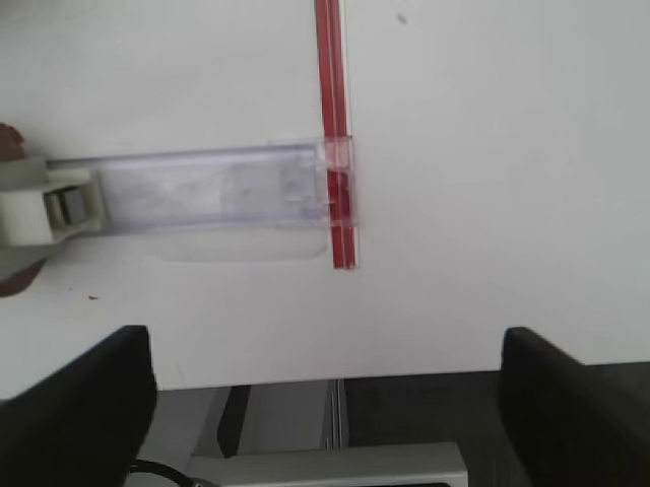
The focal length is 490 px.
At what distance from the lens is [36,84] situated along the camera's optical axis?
0.683ft

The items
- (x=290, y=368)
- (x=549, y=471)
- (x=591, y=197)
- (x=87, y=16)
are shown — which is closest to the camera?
(x=549, y=471)

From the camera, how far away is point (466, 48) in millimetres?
206

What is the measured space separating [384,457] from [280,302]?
0.092 meters

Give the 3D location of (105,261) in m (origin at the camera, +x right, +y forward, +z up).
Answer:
(-0.102, 0.229, -0.015)

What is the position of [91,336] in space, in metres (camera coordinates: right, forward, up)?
(-0.112, 0.238, -0.052)

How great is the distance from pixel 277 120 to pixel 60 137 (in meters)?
0.093

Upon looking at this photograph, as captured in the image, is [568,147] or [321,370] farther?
[321,370]

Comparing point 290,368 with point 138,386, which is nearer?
point 138,386

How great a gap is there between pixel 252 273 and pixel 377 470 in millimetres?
110

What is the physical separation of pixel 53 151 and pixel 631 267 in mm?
264

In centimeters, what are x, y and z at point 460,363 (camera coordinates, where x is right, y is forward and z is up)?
(6.5, 24.3, -6.6)

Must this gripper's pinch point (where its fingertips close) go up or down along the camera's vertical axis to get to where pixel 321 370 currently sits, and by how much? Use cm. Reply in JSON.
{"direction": "down", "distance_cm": 3.7}

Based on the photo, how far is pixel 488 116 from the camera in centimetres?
21.3

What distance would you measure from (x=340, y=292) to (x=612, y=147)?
0.445 ft

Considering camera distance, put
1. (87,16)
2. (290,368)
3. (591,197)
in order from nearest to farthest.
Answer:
(87,16) < (591,197) < (290,368)

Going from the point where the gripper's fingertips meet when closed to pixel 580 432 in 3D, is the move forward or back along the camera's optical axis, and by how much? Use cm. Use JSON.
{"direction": "back", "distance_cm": 3.4}

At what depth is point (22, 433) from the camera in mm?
74

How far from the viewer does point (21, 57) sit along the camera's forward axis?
0.205 m

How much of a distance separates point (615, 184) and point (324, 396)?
193 millimetres

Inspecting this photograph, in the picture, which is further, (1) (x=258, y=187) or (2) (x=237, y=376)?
(2) (x=237, y=376)

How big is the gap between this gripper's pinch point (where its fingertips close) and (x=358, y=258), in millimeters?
112

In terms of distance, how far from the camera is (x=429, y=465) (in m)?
0.235

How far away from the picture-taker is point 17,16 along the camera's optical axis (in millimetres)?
201

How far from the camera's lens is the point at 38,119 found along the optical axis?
0.695 ft

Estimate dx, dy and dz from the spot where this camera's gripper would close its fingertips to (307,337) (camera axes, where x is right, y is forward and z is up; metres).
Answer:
(-0.010, 0.120, -0.020)

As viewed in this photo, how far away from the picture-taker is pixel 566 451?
91 mm
